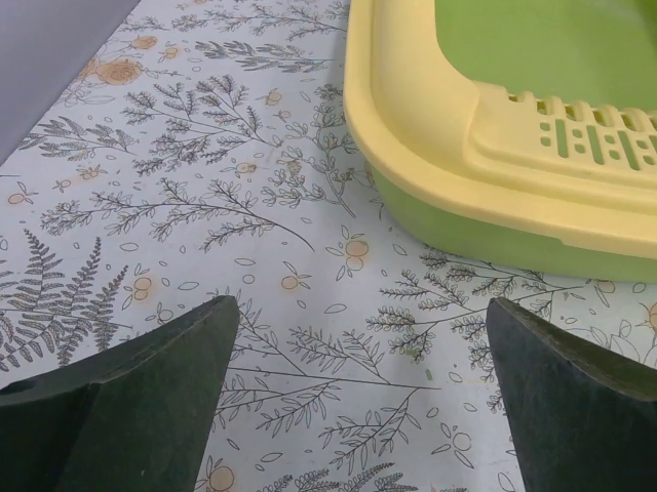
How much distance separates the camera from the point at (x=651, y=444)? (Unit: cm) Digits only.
6.1

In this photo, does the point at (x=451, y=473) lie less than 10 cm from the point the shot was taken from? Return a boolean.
False

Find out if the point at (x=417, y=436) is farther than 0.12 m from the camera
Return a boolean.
True

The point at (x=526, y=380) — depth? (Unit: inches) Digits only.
4.4

